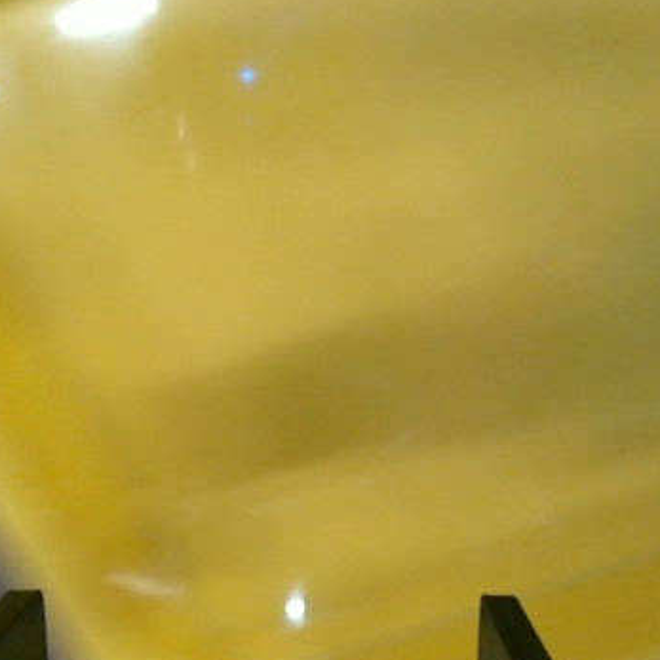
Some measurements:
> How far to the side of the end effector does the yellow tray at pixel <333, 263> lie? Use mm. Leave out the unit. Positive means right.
+15
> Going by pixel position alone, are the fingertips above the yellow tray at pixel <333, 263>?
no
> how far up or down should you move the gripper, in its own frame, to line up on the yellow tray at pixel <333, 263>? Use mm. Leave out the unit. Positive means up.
+76
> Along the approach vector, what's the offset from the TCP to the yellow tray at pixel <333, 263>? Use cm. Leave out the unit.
4.3
